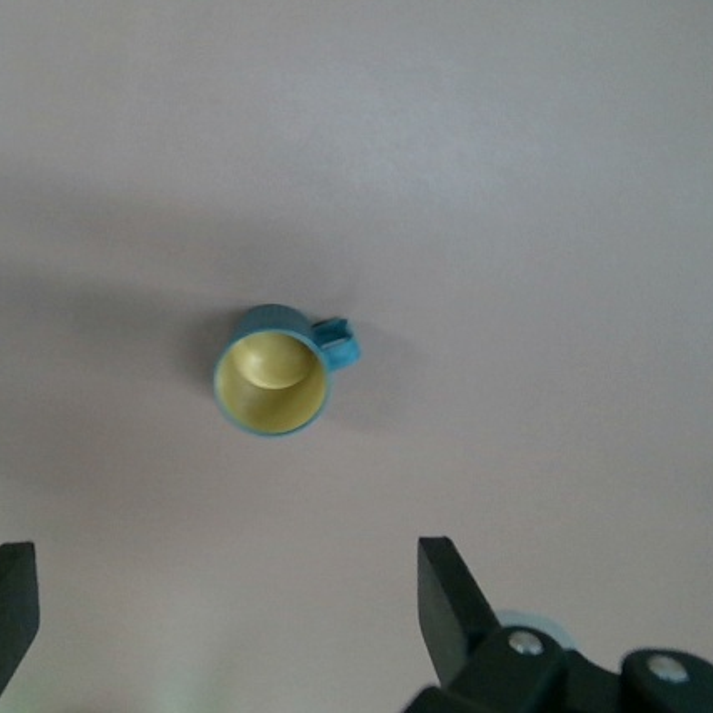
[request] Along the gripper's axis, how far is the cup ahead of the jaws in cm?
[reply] 37.8 cm.
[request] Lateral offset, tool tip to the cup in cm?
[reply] 2.1 cm to the right.
